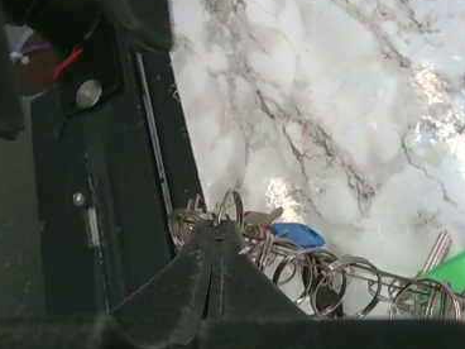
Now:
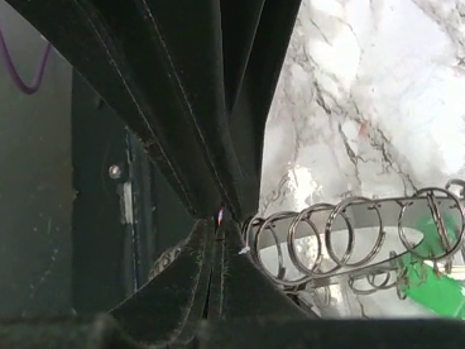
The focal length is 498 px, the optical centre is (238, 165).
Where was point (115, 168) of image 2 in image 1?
[79, 196]
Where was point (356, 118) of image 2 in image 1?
[298, 119]
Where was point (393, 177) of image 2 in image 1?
[337, 170]
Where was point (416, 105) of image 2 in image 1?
[351, 101]
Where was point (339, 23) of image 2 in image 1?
[274, 34]
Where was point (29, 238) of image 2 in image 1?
[1, 274]
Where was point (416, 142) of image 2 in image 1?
[354, 134]
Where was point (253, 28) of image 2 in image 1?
moved
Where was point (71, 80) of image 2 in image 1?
[30, 117]
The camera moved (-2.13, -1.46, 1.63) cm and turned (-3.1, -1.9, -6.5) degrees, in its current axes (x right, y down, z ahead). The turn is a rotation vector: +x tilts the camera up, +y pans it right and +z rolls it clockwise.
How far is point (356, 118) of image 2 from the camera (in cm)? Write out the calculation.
Same point in image 1: (298, 119)
Lens distortion: small
With the camera's turn undone = (298, 119) rotated by (3.1, 1.9, 6.5) degrees = (322, 100)
Shift in x = 322 - 356 = -34 px
Pixels from centre = 322 - 238 = 84 px
Depth = (focal length × move right - pixels from centre × move ahead) / shift = (498 × (-2.13) - 84 × 1.63) / (-34) = (-1060.74 - 136.92) / (-34) = -1197.66 / (-34) = 35.2 cm
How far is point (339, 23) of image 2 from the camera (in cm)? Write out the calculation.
Same point in image 1: (274, 34)
Lens distortion: small
With the camera's turn undone = (274, 34) rotated by (3.1, 1.9, 6.5) degrees = (308, 10)
Shift in x = 308 - 339 = -31 px
Pixels from centre = 308 - 238 = 70 px
Depth = (focal length × move right - pixels from centre × move ahead) / shift = (498 × (-2.13) - 70 × 1.63) / (-31) = (-1060.74 - 114.1) / (-31) = -1174.84 / (-31) = 37.9 cm
